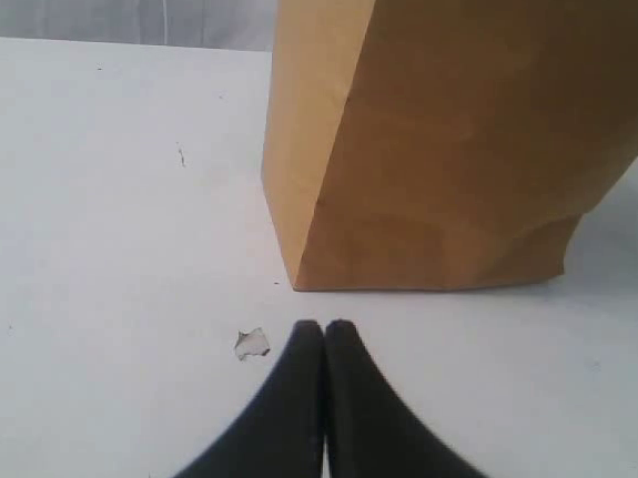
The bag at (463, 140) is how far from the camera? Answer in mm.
275
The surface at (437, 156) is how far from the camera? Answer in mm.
283
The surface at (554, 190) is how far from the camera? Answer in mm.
313
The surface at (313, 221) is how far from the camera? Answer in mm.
316
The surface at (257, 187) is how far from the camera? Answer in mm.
444
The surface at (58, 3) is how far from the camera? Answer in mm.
630
